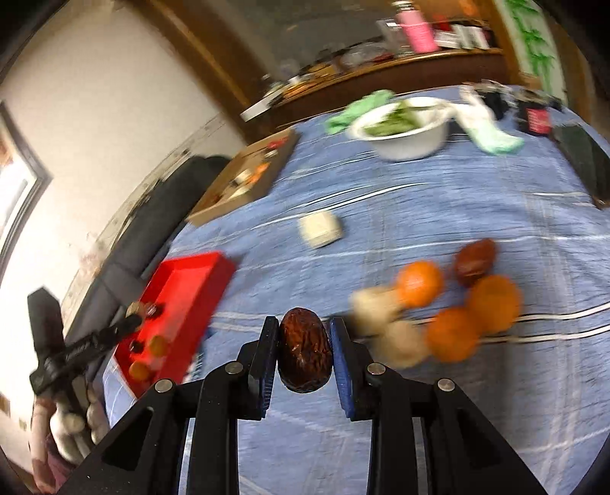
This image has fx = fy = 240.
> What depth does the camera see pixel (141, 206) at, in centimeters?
115.6cm.
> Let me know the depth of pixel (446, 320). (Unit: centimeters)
11.3cm.
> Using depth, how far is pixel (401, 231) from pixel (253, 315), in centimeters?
17.2cm.
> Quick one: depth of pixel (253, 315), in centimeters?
24.1cm.
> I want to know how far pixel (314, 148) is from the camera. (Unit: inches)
18.1in.
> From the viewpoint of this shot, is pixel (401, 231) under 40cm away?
Yes.
